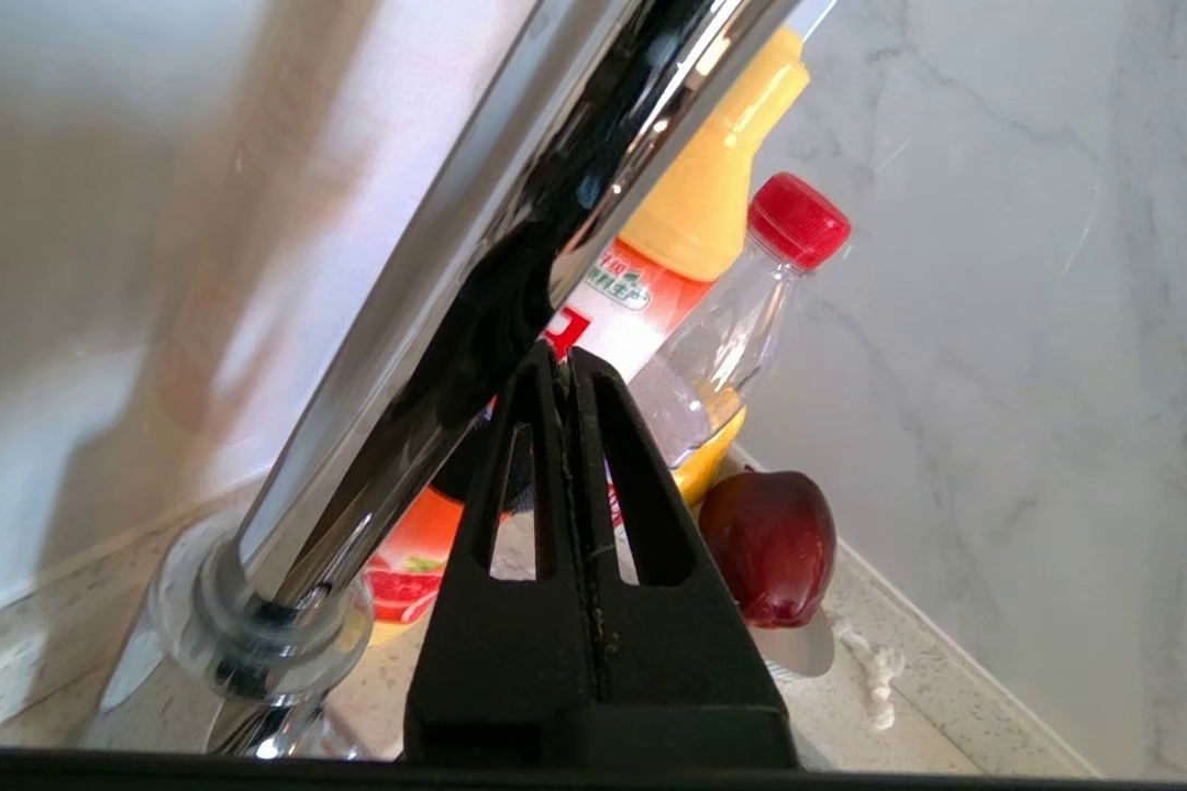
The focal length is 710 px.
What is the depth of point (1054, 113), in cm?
33.4
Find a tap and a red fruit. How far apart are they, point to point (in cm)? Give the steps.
Tap: pixel (233, 693), depth ≈ 12.9 cm
Red fruit: pixel (766, 514), depth ≈ 37.5 cm
Gap in the image plane ≈ 19.3 cm
Depth gap = 37.5 − 12.9 = 24.6 cm
Straight-line distance = √(gap in the image plane² + depth gap²) = √(19.3² + 24.6²) = 31.3 cm
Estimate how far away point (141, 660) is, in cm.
13.7
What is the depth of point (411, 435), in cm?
11.0
